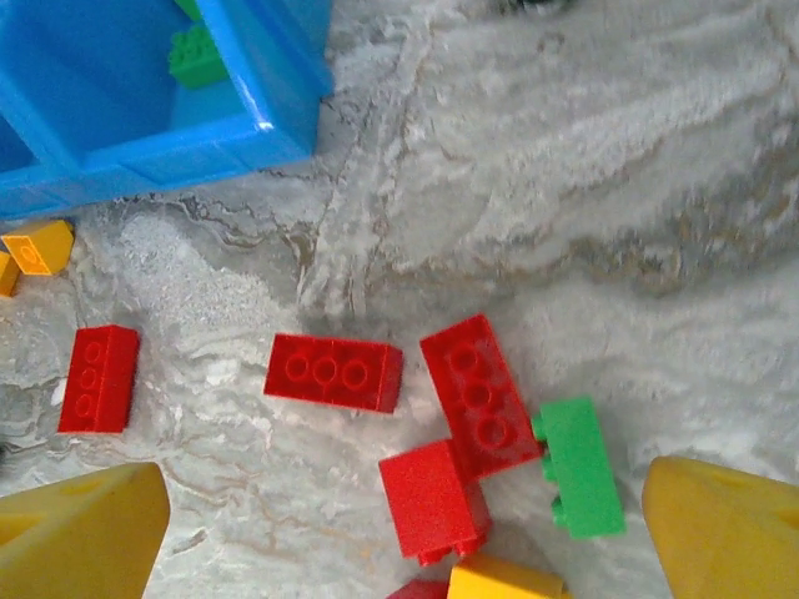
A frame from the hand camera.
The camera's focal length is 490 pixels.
**Question:** Relative to the blue bin at (98, 125), is steering to the left a move away from or toward it?
**Answer:** Toward.

**Question:** If the red lego brick at (98, 393) slid into the green lego at (576, 462), which way would the green lego at (576, 462) get knocked from the camera's view, right or left?
**Answer:** Right.

**Question:** Starting your eye at the red lego brick at (98, 393) in the image and moving it to the green lego at (576, 462), does your gaze move right or left?
**Answer:** Right.

